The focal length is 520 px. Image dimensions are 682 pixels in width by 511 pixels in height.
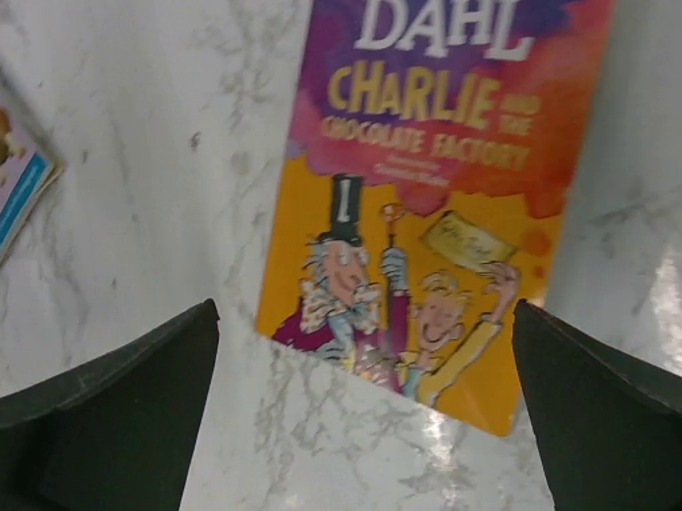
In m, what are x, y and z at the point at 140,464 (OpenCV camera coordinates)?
(-0.039, 0.041, 0.103)

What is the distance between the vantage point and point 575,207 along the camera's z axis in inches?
7.95

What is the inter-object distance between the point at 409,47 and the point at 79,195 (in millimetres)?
225

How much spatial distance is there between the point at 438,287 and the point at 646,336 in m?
0.083

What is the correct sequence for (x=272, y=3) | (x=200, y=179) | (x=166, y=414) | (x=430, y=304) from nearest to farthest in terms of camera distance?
1. (x=166, y=414)
2. (x=430, y=304)
3. (x=272, y=3)
4. (x=200, y=179)

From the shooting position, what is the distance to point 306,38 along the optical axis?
233mm

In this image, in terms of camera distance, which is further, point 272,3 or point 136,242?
point 136,242

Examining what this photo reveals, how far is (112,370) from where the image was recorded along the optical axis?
0.100 meters

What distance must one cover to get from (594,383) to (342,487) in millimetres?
197

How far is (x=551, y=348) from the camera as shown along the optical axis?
0.378ft

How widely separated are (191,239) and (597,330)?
20.6 centimetres

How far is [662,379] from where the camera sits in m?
0.088

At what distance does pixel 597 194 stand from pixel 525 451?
0.112 m

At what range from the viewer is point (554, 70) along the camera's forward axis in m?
0.173

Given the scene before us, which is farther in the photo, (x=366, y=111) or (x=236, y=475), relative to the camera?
(x=236, y=475)

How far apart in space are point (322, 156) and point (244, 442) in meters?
0.160

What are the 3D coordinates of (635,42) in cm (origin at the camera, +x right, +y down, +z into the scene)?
(11.1, -8.0, 18.7)

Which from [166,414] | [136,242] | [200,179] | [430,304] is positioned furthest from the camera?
[136,242]

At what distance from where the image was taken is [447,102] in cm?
19.8

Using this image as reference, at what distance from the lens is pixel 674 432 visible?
0.226ft

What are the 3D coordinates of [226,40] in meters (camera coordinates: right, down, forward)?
(-0.059, -0.110, 0.267)

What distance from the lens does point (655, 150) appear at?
0.615ft

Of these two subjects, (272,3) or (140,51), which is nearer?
(272,3)
